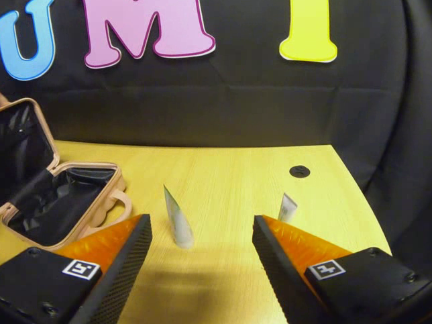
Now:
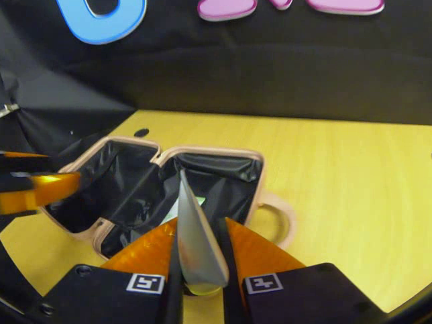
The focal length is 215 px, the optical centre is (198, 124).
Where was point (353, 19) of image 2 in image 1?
[192, 60]
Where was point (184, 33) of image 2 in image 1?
[77, 77]
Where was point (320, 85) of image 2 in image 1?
[176, 115]
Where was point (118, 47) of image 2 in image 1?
[36, 85]
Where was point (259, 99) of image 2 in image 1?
[133, 129]
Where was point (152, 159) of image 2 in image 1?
[48, 168]
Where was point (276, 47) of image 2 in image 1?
[137, 88]
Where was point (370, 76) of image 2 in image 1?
[218, 105]
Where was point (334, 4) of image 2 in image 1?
[173, 51]
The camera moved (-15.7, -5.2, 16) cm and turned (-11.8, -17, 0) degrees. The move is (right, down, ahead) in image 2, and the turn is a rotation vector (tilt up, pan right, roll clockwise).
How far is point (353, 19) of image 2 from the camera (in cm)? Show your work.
In image 1: (192, 60)
Lens distortion: too large to triangulate
Depth by eye ≈ 27.5 cm
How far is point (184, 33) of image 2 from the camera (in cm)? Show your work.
In image 1: (77, 77)
Lens distortion: too large to triangulate
Depth by eye ≈ 42.4 cm
